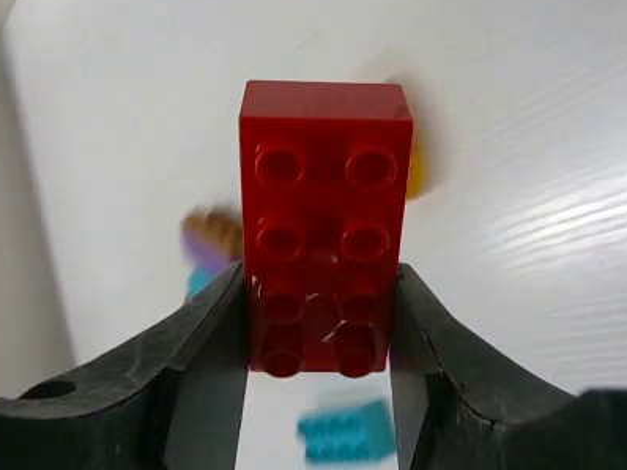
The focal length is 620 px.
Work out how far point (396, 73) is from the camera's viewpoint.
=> ~31.6 centimetres.
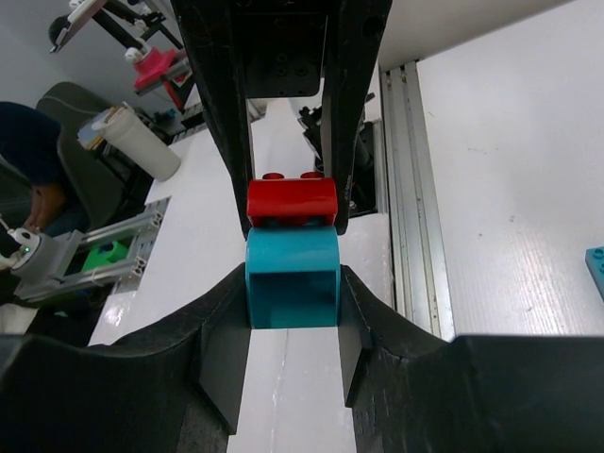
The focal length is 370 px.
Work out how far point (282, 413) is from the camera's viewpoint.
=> ~44.4 centimetres.
